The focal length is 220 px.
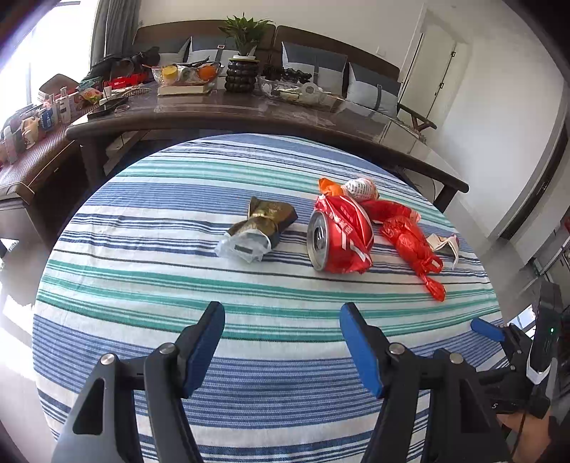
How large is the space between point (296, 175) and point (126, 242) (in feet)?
0.823

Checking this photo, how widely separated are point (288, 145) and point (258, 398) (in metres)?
0.405

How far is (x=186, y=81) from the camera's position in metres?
0.464

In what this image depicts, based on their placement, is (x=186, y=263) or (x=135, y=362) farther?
(x=186, y=263)

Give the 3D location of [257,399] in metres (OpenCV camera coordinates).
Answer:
(-0.016, 0.104, 0.121)

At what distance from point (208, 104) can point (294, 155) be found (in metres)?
0.280

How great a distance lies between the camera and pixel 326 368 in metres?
0.146

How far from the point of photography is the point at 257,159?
33.2 centimetres

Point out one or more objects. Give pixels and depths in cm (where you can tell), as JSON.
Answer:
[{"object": "dark long table", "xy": [249, 110], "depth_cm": 43.1}, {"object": "low side cabinet", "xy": [32, 152]}, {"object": "crushed red can", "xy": [338, 242], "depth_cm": 17.1}, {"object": "striped tablecloth", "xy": [149, 285], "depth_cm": 15.7}, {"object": "dark gold-and-white wrapper", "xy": [259, 226], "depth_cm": 18.4}, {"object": "potted plant", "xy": [244, 57]}]

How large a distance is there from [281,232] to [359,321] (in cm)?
13.6

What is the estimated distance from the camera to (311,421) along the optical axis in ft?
0.380

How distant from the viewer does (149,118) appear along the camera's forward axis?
1.147 feet

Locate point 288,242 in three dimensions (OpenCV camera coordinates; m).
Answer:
(0.007, -0.004, 0.224)

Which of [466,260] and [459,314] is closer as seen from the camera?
[459,314]

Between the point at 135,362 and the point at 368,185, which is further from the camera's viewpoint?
the point at 368,185

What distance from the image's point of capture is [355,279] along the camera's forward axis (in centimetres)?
21.1

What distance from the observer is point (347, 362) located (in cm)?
15.2

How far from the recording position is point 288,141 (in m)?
0.417
